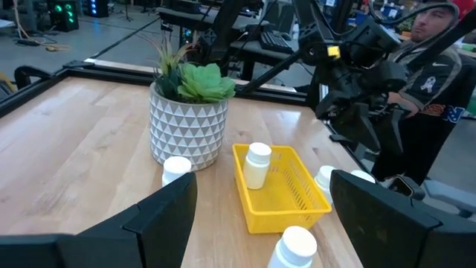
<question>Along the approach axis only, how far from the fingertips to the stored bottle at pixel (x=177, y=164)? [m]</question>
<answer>~0.191 m</answer>
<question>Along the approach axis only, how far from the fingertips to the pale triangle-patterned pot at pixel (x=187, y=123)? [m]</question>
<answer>~0.255 m</answer>
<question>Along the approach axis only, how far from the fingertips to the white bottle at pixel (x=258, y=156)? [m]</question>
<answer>~0.249 m</answer>
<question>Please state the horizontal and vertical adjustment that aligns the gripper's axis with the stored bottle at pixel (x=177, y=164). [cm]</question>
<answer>9.4 cm left, then 8.9 cm down</answer>
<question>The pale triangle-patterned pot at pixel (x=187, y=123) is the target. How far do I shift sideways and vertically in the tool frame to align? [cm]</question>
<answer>9.1 cm left, then 5.2 cm down</answer>
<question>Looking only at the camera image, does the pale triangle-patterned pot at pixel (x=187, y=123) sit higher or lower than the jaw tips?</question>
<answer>higher</answer>
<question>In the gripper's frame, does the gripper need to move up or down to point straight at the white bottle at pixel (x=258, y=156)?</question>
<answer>down</answer>
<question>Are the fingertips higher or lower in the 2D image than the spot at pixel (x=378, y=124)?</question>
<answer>lower</answer>
